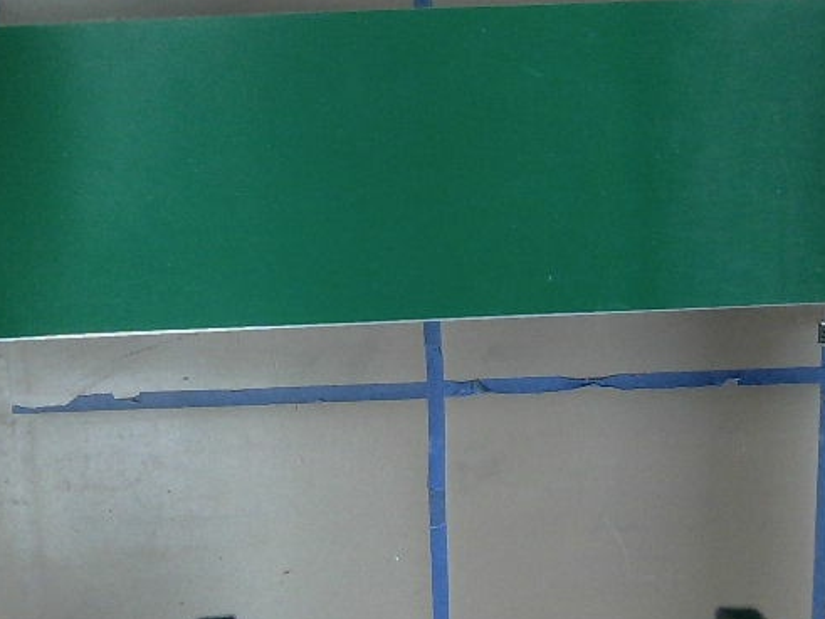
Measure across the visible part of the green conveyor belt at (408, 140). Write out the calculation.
Physical size ≈ 14.8 cm
Edge pixels: (403, 11), (416, 319)
Apparent size = √((416 - 403)² + (319 - 11)²) = 308 px
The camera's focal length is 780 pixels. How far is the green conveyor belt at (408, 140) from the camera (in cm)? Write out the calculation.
Depth = focal length · physical size / apparent size = 780 · 14.8 / 308 = 37.5 cm
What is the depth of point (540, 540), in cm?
48.1
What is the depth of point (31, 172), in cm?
38.2
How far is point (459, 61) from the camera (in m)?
0.379
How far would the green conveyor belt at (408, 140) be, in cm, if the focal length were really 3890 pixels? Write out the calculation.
Depth = focal length · physical size / apparent size = 3890 · 14.8 / 308 = 186.9 cm
